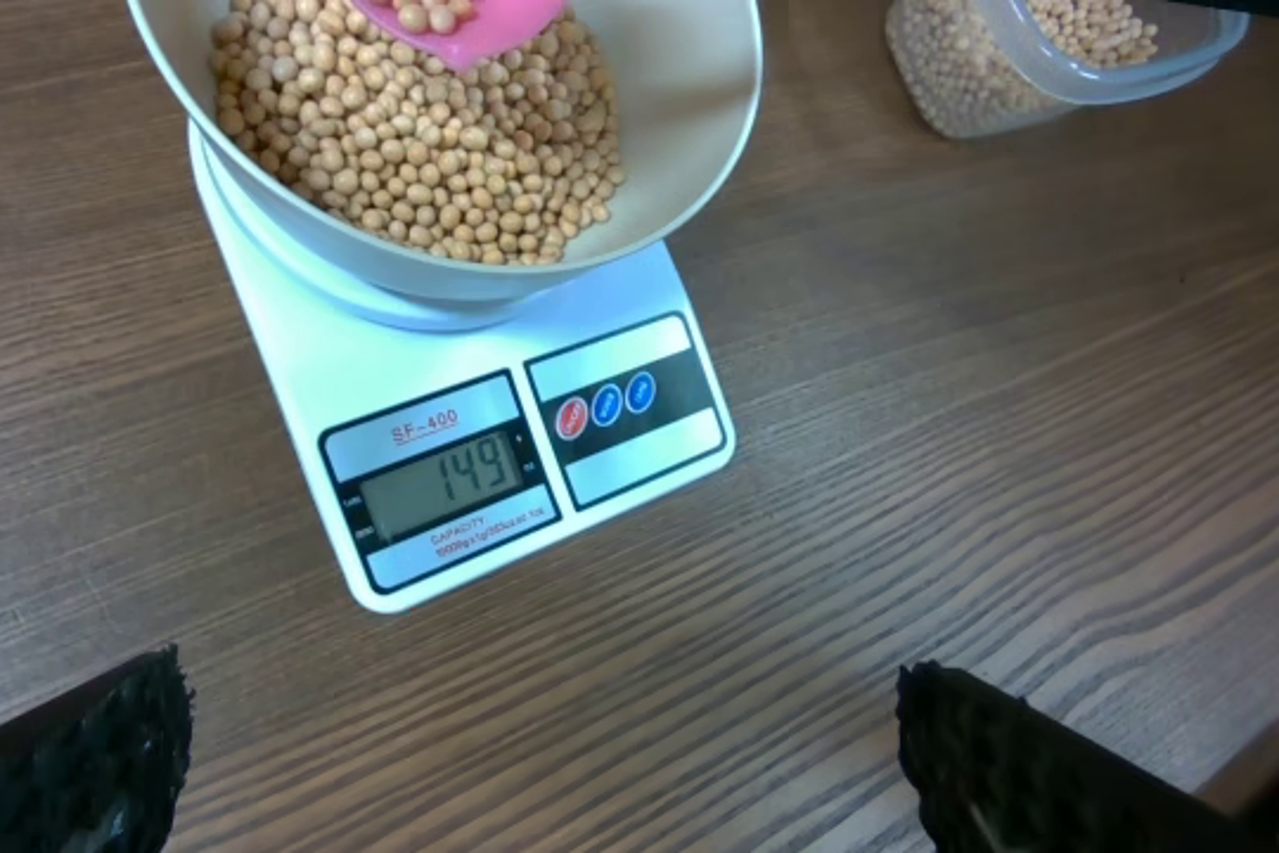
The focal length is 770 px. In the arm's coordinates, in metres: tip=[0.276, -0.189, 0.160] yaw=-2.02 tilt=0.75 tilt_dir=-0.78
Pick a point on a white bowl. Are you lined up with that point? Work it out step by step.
White bowl: pixel (680, 43)
Going straight down, the gripper lands at: (407, 646)
Gap right in the picture ≈ 0.067 m
Gap up in the picture ≈ 0.192 m
Picture right, in the arm's axes = (cos(yaw), sin(yaw)) = (cos(-2.02), sin(-2.02)) = (-0.434, -0.901)
Picture up, in the arm's axes = (-sin(yaw), cos(yaw)) = (0.901, -0.434)
Move = gap right * picture right + gap up * picture up = 0.067 * (-0.434, -0.901) + 0.192 * (0.901, -0.434) = (0.144, -0.144) m
New position = tip + move = (0.276, -0.189) + (0.144, -0.144) = (0.420, -0.333) m
Length of the move = sqrt(0.144^2 + (-0.144)^2) = 0.204 m
Lined up (within 0.02 m)? 0.204 >= 0.02, so no
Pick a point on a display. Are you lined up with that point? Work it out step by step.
Display: pixel (427, 489)
Going straight down, the gripper lands at: (407, 646)
Gap right in the picture ≈ 0.001 m
Gap up in the picture ≈ 0.051 m
Picture right, in the arm's axes = (cos(yaw), sin(yaw)) = (cos(-2.02), sin(-2.02)) = (-0.434, -0.901)
Picture up, in the arm's axes = (-sin(yaw), cos(yaw)) = (0.901, -0.434)
Move = gap right * picture right + gap up * picture up = 0.001 * (-0.434, -0.901) + 0.051 * (0.901, -0.434) = (0.046, -0.023) m
New position = tip + move = (0.276, -0.189) + (0.046, -0.023) = (0.322, -0.212) m
Length of the move = sqrt(0.046^2 + (-0.023)^2) = 0.051 m
Lined up (within 0.02 m)? 0.051 >= 0.02, so no
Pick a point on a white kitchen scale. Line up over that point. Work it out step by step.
White kitchen scale: pixel (496, 418)
Going straight down, the gripper lands at: (407, 646)
Gap right in the picture ≈ 0.022 m
Gap up in the picture ≈ 0.076 m
Picture right, in the arm's axes = (cos(yaw), sin(yaw)) = (cos(-2.02), sin(-2.02)) = (-0.434, -0.901)
Picture up, in the arm's axes = (-sin(yaw), cos(yaw)) = (0.901, -0.434)
Move = gap right * picture right + gap up * picture up = 0.022 * (-0.434, -0.901) + 0.076 * (0.901, -0.434) = (0.059, -0.053) m
New position = tip + move = (0.276, -0.189) + (0.059, -0.053) = (0.335, -0.242) m
Length of the move = sqrt(0.059^2 + (-0.053)^2) = 0.079 m
Lined up before moving (within 0.02 m)? 0.079 >= 0.02, so no
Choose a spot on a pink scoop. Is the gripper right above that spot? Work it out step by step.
Pink scoop: pixel (491, 39)
Going straight down, the gripper lands at: (407, 646)
Gap right in the picture ≈ -0.001 m
Gap up in the picture ≈ 0.146 m
Picture right, in the arm's axes = (cos(yaw), sin(yaw)) = (cos(-2.02), sin(-2.02)) = (-0.434, -0.901)
Picture up, in the arm's axes = (-sin(yaw), cos(yaw)) = (0.901, -0.434)
Move = gap right * picture right + gap up * picture up = -0.001 * (-0.434, -0.901) + 0.146 * (0.901, -0.434) = (0.132, -0.062) m
New position = tip + move = (0.276, -0.189) + (0.132, -0.062) = (0.408, -0.251) m
Length of the move = sqrt(0.132^2 + (-0.062)^2) = 0.146 m
Lined up (within 0.02 m)? 0.146 >= 0.02, so no
